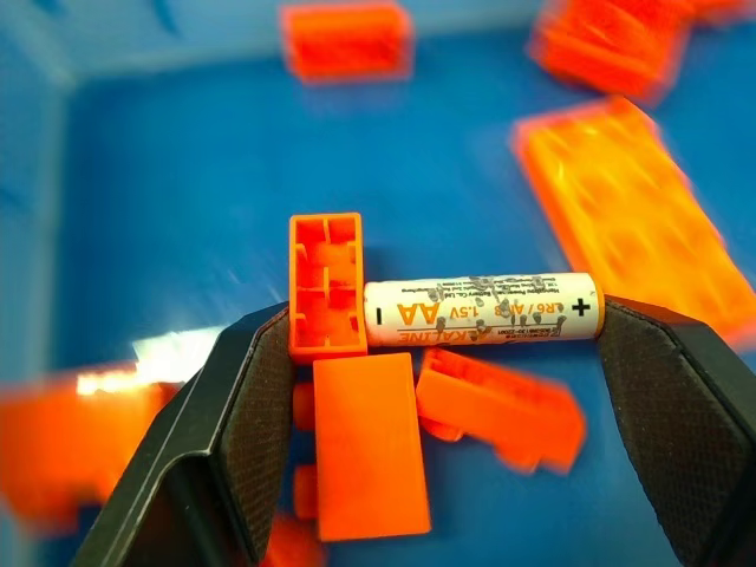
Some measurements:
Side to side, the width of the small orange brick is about 15 mm.
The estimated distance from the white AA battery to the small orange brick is 33 mm.
